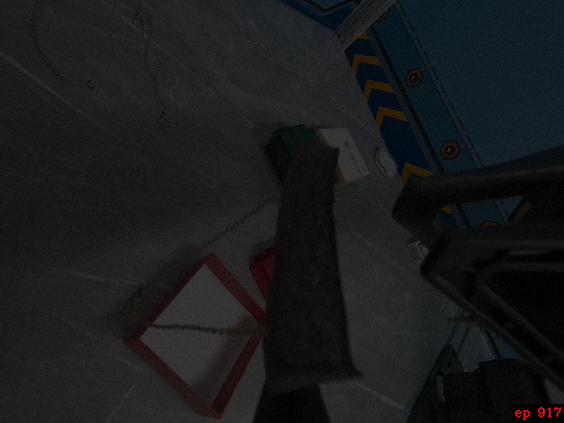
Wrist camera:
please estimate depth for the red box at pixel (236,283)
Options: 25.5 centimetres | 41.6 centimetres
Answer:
25.5 centimetres
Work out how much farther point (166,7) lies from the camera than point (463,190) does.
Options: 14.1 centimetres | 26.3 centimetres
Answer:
26.3 centimetres
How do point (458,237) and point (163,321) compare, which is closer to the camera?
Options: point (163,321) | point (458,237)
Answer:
point (458,237)
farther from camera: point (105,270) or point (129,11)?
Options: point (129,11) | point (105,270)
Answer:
point (129,11)
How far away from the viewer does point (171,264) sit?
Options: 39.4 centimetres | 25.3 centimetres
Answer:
25.3 centimetres
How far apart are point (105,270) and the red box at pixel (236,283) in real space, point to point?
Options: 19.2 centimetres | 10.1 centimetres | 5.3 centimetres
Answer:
10.1 centimetres
